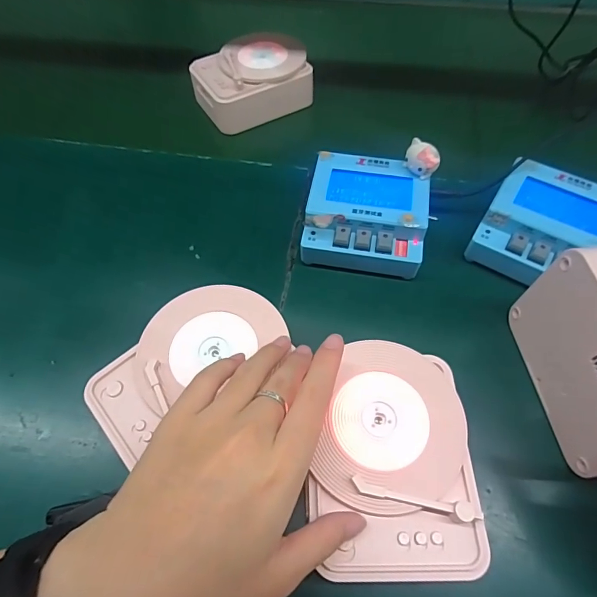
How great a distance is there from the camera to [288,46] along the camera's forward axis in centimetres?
47.4

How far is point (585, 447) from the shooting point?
0.832 ft

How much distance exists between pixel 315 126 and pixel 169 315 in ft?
1.767

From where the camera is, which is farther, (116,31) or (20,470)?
(116,31)

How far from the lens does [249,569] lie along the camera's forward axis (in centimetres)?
16.8

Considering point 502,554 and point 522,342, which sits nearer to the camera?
point 502,554

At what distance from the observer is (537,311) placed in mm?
289

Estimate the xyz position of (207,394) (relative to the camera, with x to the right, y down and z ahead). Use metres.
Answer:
(-0.047, 0.050, 0.207)

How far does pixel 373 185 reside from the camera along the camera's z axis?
0.351 metres

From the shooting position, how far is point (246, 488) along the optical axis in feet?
0.561

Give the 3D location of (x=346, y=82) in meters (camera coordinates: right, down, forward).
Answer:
(0.081, -0.365, 0.675)

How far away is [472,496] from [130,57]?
5.917ft

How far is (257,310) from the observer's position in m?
0.282

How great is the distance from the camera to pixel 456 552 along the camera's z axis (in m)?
0.215

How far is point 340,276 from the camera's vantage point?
0.360 m

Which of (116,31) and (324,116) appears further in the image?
(116,31)

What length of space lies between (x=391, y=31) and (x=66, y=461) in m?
0.699

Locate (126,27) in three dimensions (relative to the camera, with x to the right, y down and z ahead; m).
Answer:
(-0.613, -0.967, 1.429)

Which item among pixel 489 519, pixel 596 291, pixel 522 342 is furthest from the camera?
pixel 522 342

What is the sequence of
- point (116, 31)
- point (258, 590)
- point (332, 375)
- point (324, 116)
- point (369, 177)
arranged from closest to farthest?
point (258, 590) < point (332, 375) < point (369, 177) < point (324, 116) < point (116, 31)

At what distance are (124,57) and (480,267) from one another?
165.7cm

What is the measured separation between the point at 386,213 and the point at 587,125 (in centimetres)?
33.6

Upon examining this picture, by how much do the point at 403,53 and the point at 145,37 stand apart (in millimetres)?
1271
